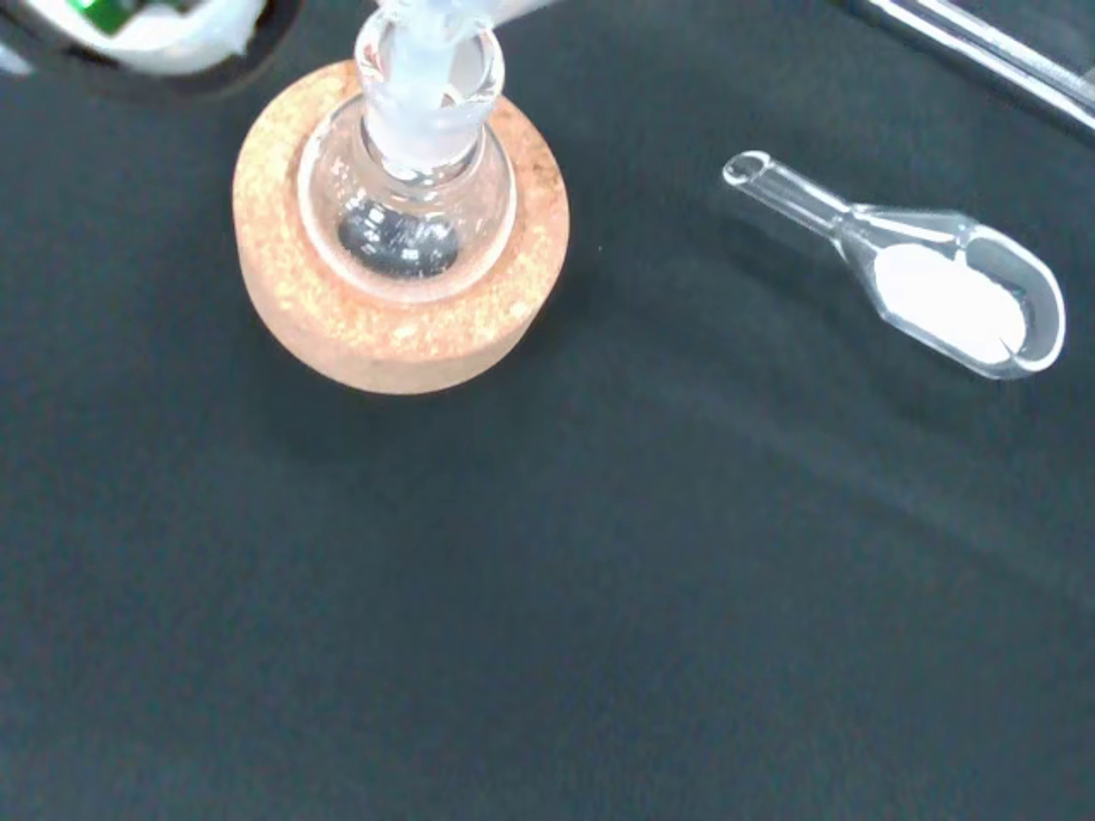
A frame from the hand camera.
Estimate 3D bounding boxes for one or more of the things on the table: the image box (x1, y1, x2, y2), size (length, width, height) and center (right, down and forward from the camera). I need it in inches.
- glass weighing funnel: [724, 151, 1066, 380]; [4.2, 1.3, 0.9]; [3.9, -1.7, 11.8] in

